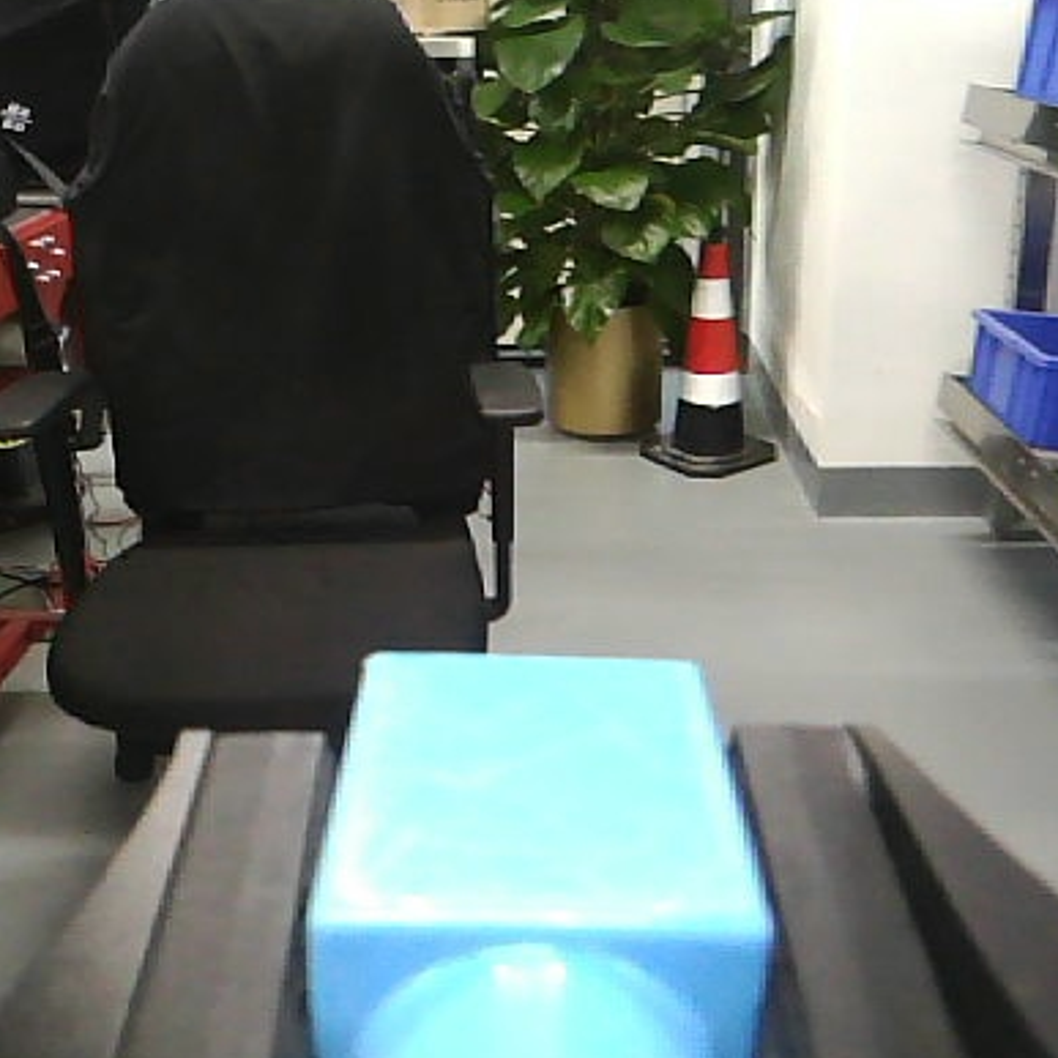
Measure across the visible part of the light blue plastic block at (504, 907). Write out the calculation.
True span ≈ 2.8 cm
Edges: (310, 907), (766, 907)
Span in the image = 766 - 310 = 456 px
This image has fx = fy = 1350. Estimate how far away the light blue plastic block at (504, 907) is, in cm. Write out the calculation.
Depth = focal length * true span / span in the image = 1350 * 2.8 / 456 = 8.3 cm
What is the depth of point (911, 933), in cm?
8.6
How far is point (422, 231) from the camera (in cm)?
172.9
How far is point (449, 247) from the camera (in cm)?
174.2
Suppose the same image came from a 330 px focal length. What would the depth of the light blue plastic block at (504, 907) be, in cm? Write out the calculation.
Depth = focal length * true span / span in the image = 330 * 2.8 / 456 = 2.0 cm
